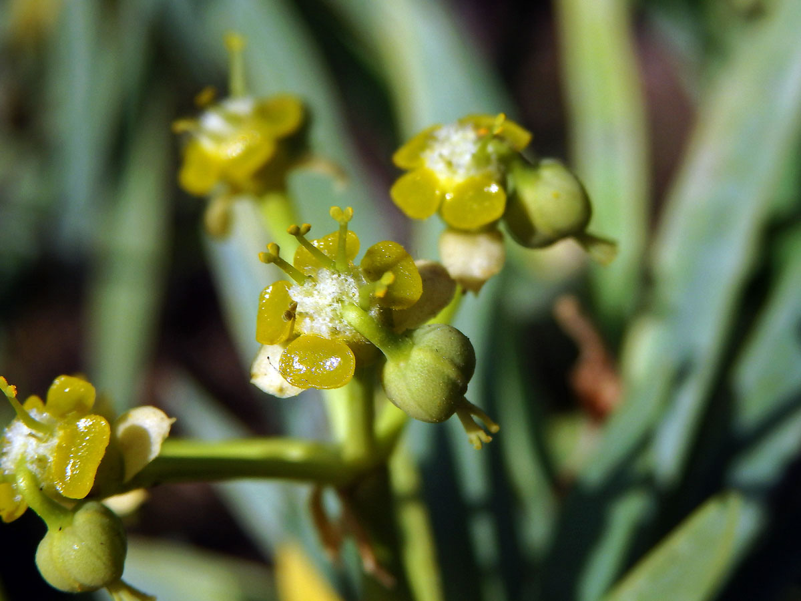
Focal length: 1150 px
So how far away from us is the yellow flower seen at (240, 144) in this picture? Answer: Approximately 6.5 centimeters
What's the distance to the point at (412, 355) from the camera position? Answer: Approximately 5.0 centimeters
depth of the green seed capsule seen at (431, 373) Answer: Approximately 4.9 centimeters
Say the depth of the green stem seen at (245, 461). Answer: Approximately 5.5 centimeters
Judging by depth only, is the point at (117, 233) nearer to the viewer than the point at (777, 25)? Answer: No
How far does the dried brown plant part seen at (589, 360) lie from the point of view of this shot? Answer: Approximately 8.3 centimeters
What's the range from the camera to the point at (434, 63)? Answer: Approximately 8.9 centimeters
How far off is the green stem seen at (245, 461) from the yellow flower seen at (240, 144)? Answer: Approximately 2.0 centimeters
